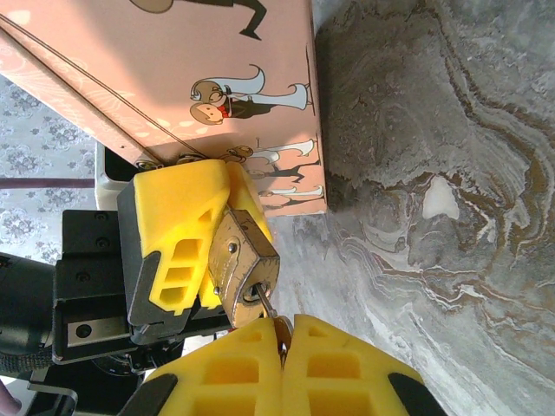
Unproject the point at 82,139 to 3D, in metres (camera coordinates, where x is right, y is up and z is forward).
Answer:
(-0.364, 0.127, 0.623)

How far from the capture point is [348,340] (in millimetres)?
77

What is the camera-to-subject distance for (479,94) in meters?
0.117

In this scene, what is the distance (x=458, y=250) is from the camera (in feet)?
0.411

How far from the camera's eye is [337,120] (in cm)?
24.4

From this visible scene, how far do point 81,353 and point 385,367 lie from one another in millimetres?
126

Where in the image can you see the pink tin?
(174,78)

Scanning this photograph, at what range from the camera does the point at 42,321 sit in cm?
17.7

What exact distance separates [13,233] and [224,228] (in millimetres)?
657

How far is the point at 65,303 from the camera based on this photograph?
139mm

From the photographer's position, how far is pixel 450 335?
5.01 inches

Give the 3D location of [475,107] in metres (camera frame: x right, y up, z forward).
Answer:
(0.070, 0.036, 0.119)

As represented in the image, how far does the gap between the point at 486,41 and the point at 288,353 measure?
0.120m

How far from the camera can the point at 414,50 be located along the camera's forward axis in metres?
0.155

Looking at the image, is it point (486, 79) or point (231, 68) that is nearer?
point (231, 68)

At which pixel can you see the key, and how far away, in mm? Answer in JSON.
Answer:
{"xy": [264, 299], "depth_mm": 104}

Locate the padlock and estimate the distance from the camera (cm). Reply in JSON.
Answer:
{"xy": [247, 261], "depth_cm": 10.4}

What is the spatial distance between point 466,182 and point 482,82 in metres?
0.035

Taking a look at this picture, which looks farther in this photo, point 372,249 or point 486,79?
point 372,249

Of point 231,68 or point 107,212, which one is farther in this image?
point 107,212
